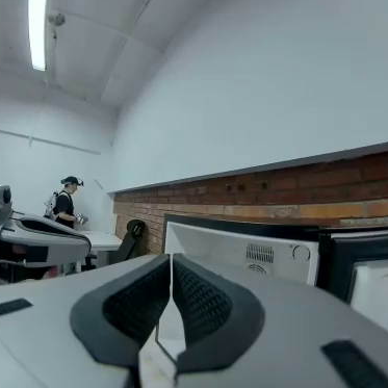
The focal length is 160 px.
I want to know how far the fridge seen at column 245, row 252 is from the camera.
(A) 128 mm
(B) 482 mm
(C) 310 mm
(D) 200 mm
B

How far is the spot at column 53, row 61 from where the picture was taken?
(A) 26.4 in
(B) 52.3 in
B

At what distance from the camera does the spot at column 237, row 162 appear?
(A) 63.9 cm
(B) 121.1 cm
A

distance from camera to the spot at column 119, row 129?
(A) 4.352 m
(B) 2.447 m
B

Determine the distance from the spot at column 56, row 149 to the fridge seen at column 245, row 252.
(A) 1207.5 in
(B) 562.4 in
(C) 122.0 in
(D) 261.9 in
C

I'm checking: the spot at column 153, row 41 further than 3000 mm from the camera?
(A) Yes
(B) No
B

